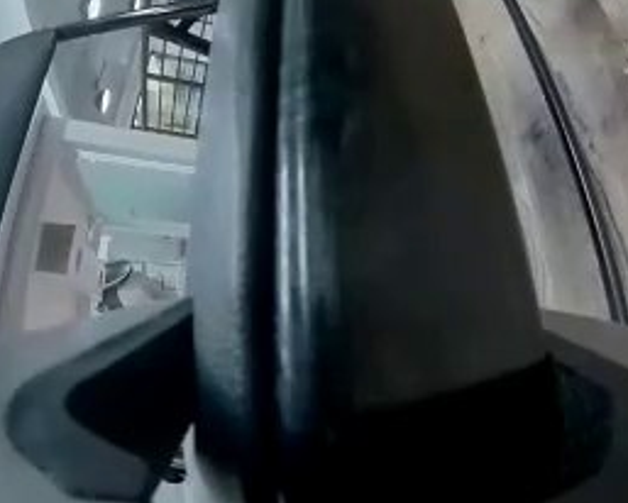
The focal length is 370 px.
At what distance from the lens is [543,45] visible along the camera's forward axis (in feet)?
1.30

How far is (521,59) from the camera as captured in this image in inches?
17.01

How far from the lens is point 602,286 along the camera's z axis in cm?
35.8

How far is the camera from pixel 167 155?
0.81m

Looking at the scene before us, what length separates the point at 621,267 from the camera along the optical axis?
0.34 metres

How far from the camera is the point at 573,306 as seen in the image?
1.292 feet
